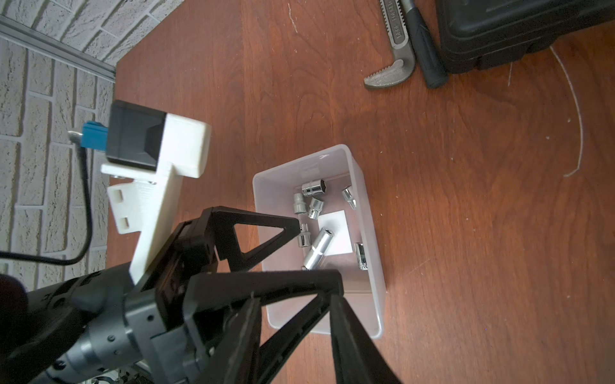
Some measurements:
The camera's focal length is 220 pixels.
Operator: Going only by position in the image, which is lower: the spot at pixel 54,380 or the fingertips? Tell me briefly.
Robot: The spot at pixel 54,380 is lower in the image.
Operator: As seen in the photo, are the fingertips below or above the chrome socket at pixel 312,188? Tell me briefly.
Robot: In the photo, the fingertips are below the chrome socket at pixel 312,188.
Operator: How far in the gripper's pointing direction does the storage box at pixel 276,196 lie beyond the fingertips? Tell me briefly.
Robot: 16.3 cm forward.
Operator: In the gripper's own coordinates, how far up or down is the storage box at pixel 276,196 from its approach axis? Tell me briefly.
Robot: You'd move 3.5 cm down.
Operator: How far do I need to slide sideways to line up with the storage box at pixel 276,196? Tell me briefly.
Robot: Close to 2.6 cm to the left.
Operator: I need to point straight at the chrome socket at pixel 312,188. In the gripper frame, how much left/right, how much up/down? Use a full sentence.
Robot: Move the gripper 1.7 cm to the right and 2.7 cm down.
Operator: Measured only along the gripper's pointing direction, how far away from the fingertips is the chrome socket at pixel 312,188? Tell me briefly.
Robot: Around 16.7 cm to go.
